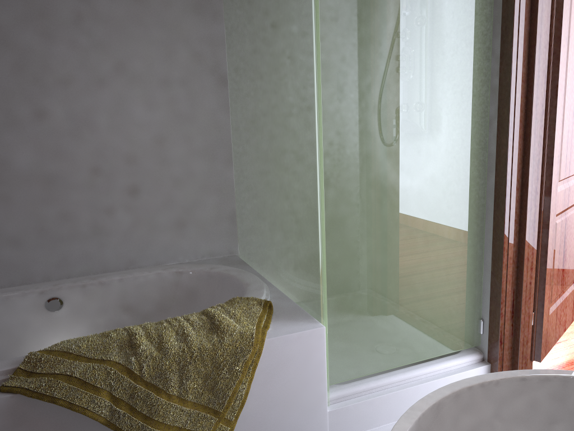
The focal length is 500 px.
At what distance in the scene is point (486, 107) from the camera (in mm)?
1901

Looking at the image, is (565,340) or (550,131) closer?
(550,131)

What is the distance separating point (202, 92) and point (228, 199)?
0.55m

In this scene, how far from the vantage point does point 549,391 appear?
57 centimetres

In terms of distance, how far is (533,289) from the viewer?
198cm

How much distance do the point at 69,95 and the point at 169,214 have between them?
705 mm

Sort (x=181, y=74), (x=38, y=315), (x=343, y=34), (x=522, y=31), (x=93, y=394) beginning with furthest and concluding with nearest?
(x=181, y=74), (x=38, y=315), (x=522, y=31), (x=343, y=34), (x=93, y=394)

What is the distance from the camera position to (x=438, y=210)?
1.89m

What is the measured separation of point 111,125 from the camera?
2.32m

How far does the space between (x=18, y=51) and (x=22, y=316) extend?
113cm

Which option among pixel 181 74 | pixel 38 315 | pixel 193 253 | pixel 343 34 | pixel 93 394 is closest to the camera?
pixel 93 394

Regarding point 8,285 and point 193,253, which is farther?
point 193,253

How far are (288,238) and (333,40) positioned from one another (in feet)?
2.49

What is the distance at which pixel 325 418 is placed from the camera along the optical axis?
1.78m

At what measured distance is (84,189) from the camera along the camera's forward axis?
2.32 metres

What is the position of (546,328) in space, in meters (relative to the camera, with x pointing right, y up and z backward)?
(1.07, -0.46, -2.05)

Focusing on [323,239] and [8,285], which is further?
[8,285]

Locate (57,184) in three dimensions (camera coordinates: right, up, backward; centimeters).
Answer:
(-105, 14, -227)

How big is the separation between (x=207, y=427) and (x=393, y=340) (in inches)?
30.4

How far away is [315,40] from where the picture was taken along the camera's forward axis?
1565 millimetres

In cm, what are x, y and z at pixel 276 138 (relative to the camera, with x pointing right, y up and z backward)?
(-4, 30, -197)

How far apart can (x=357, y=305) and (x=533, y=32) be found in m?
1.17

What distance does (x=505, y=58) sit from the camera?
1.81m
